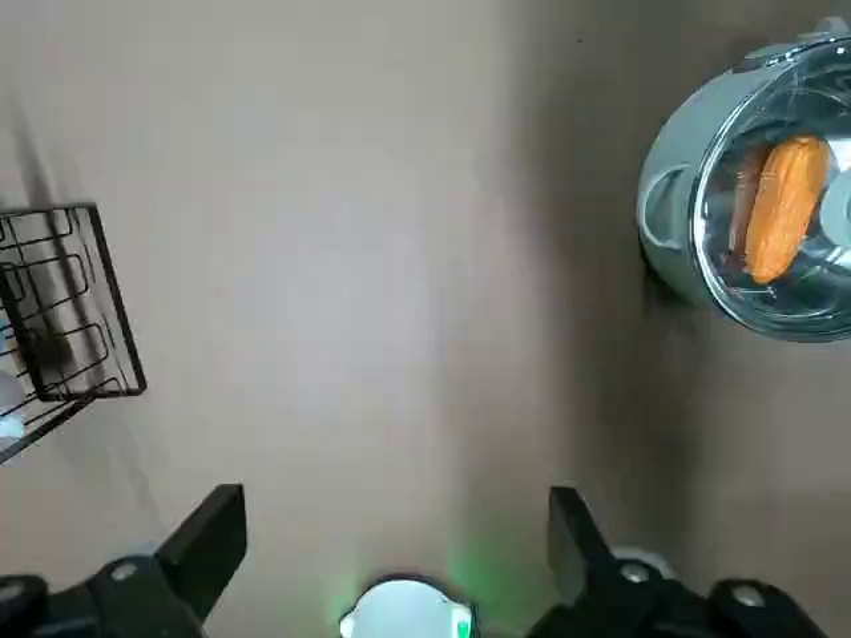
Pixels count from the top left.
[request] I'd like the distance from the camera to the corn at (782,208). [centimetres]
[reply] roughly 46.8 centimetres
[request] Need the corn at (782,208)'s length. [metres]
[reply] roughly 0.133 metres
